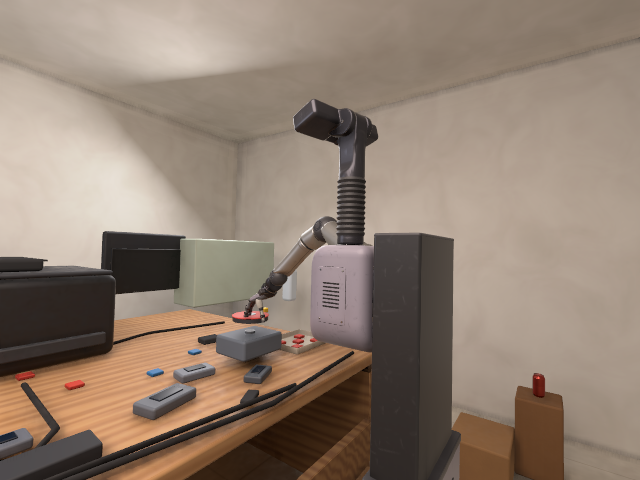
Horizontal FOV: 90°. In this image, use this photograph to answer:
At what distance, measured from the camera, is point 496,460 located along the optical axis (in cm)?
159.7

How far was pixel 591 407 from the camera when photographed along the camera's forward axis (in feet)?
6.741

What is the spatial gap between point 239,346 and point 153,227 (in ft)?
8.371

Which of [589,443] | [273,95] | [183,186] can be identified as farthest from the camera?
[183,186]

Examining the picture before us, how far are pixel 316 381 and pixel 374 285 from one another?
75.3cm

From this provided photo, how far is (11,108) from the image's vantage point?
2420 millimetres

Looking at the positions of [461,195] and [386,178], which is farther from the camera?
[386,178]

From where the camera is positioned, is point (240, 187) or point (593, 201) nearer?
point (593, 201)

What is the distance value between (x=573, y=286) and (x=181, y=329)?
252.6 cm

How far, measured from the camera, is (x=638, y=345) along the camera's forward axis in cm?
194.1

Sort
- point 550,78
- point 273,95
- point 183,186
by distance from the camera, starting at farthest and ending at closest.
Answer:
point 183,186 > point 273,95 > point 550,78

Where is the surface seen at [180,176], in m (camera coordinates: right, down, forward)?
(-1.551, -0.706, 3.536)

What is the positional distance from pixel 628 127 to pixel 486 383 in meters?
1.963

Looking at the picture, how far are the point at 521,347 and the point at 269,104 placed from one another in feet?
9.605

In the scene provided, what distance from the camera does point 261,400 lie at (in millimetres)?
973

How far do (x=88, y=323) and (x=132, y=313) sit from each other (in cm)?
203.8

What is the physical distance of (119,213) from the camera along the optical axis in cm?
303.2

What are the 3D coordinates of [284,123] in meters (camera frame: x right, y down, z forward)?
(-0.389, -1.278, 3.488)

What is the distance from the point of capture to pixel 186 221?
3595 millimetres

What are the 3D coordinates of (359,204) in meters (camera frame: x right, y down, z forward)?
(0.087, -0.079, 0.704)

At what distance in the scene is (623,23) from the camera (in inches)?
73.88

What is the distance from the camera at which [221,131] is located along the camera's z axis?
3773mm

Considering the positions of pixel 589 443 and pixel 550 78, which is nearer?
pixel 589 443
